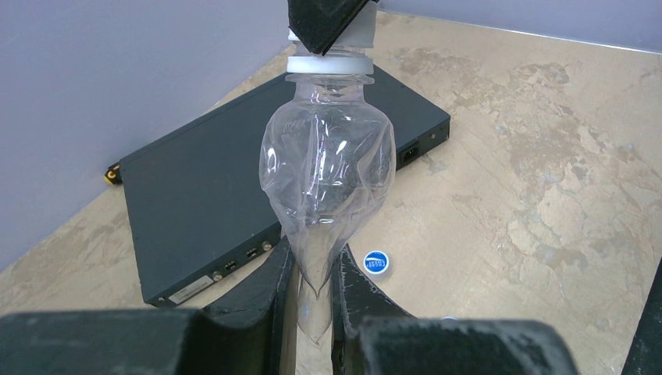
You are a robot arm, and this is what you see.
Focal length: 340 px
Between the surface at (403, 106) and the surface at (412, 62), the one that lies farther from the camera is the surface at (412, 62).
Looking through the camera, the surface at (114, 77) is about 53 cm away.
Seen from the camera, the surface at (525, 37) lies at a depth of 60 cm.
Straight-line distance, the surface at (446, 300) to the surface at (68, 241): 56 cm.
Measured from the camera, the farther of the surface at (68, 241) and the surface at (544, 27) is the surface at (544, 27).
The camera sees the surface at (446, 300) at a depth of 35 cm.
